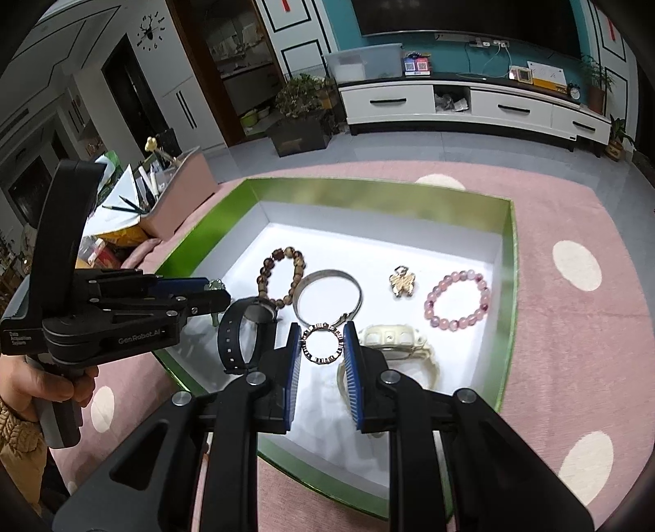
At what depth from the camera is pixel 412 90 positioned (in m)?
1.194

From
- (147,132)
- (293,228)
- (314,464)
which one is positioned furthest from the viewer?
(147,132)

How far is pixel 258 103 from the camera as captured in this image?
2.766 meters

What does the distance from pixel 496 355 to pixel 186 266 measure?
27.1cm

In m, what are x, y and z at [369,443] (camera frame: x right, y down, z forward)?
(0.029, 0.117, 0.134)

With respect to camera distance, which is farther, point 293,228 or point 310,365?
point 293,228

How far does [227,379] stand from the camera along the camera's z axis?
0.191 metres

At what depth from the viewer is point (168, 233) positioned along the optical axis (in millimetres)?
398

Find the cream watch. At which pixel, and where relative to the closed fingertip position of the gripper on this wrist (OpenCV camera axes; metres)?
(393, 340), offset (0.039, 0.007, 0.010)

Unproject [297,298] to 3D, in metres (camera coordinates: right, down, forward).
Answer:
(-0.024, 0.030, 0.231)

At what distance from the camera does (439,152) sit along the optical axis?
1200mm

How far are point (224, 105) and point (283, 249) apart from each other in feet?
8.787

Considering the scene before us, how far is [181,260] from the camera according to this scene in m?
0.228

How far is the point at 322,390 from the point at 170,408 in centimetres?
13.1

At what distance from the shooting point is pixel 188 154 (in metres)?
0.432

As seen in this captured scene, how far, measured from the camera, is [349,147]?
4.856 ft

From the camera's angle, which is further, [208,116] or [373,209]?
[208,116]

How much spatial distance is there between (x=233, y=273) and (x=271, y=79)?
12.281ft
